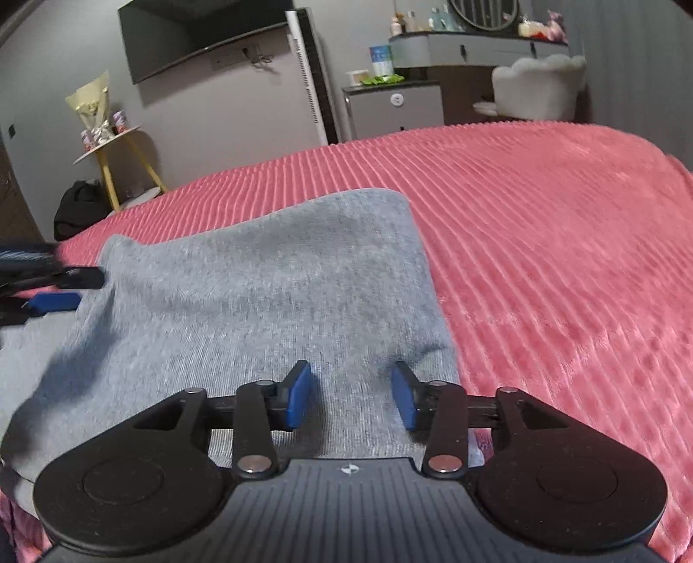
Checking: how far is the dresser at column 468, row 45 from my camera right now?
Its depth is about 43.0 inches.
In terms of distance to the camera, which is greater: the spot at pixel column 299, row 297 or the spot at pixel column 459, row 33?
The spot at pixel column 459, row 33 sits farther back.
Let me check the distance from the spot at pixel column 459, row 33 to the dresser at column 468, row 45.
Estimated: 3.0 inches.
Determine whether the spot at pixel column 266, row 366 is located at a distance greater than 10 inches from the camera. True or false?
false
